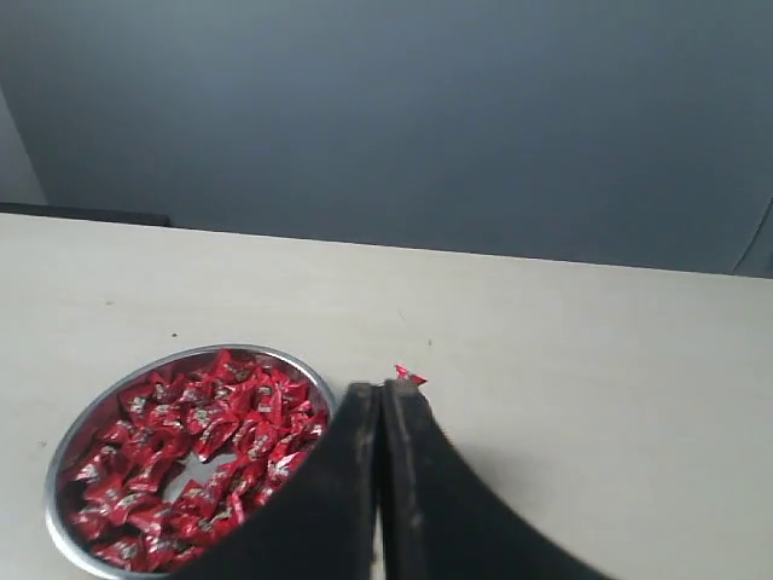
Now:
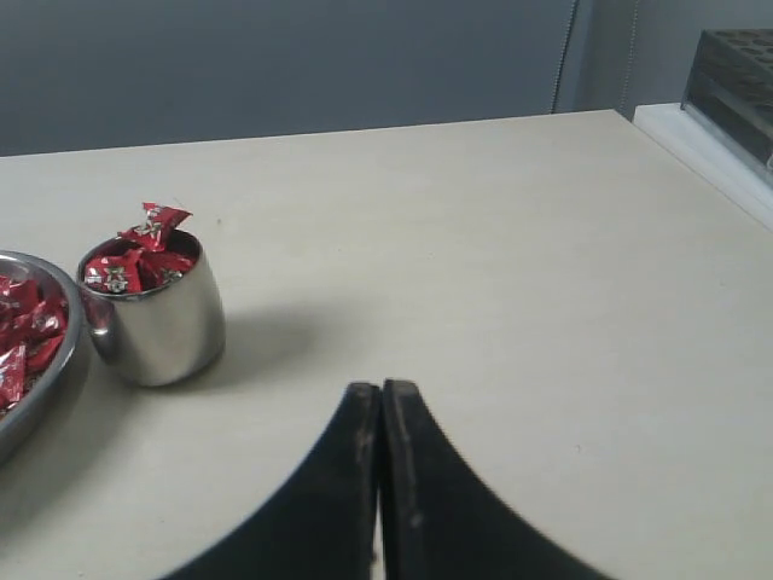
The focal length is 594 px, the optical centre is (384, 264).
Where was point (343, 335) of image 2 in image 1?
[523, 491]
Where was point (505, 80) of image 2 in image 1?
[712, 197]
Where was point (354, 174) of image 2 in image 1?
[548, 315]
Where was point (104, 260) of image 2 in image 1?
hidden
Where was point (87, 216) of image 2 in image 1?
[334, 316]
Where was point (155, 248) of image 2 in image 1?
hidden
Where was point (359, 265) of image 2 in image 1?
[543, 420]
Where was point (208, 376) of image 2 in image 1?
hidden
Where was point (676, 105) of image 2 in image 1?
out of view
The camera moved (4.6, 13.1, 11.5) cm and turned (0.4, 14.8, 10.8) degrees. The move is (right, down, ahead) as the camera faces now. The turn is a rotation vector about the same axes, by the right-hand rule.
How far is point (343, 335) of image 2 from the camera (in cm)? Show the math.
Match in image 1: (523, 491)
Lens distortion: small
Corrected for the turn = (523, 491) rotated by (-0.4, -14.8, -10.8) degrees = (407, 473)
Disparity in y = 473 - 335 = 138 px
Pixels from centre = 473 - 264 = 209 px
Depth = (focal length * move down - pixels from centre * move ahead) / disparity = (594 * 13.1 - 209 * 11.5) / 138 = (7781.4 - 2403.5) / 138 = 5377.9 / 138 = 39.0 cm
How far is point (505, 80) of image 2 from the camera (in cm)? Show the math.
Match in image 1: (712, 197)
Lens distortion: small
Corrected for the turn = (712, 197) rotated by (-0.4, -14.8, -10.8) degrees = (518, 166)
Disparity in y = 166 - 80 = 86 px
Pixels from centre = 166 - 264 = -98 px
Depth = (focal length * move down - pixels from centre * move ahead) / disparity = (594 * 13.1 - (-98) * 11.5) / 86 = (7781.4 - (-1127)) / 86 = 8908.4 / 86 = 103.6 cm
